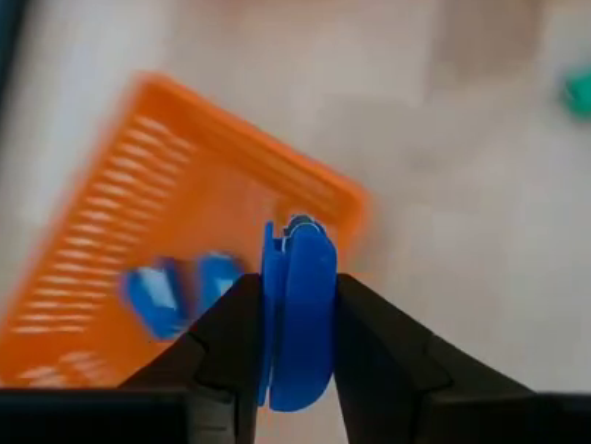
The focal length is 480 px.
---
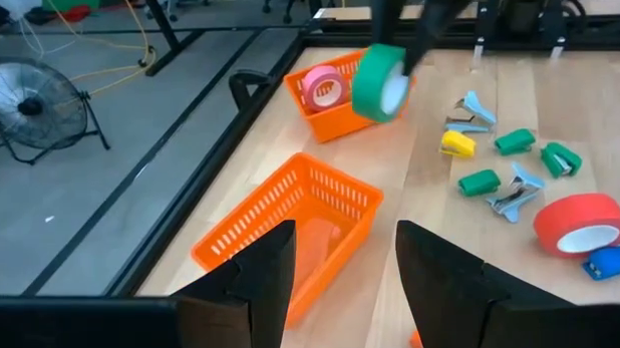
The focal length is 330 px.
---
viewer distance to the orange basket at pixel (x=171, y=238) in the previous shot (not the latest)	24.3 cm
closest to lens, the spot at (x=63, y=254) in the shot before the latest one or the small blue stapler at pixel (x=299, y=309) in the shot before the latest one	the small blue stapler at pixel (x=299, y=309) in the shot before the latest one
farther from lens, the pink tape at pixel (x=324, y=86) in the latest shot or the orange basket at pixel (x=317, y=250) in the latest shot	the pink tape
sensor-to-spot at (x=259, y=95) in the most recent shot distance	51.9 cm
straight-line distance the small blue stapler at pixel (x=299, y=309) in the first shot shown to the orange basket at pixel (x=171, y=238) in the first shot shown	16.5 cm
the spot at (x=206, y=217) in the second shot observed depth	39.5 cm
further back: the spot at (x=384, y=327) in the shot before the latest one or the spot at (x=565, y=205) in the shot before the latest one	the spot at (x=565, y=205) in the shot before the latest one
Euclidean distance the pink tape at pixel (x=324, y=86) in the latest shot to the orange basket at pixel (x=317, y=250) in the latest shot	23.7 cm
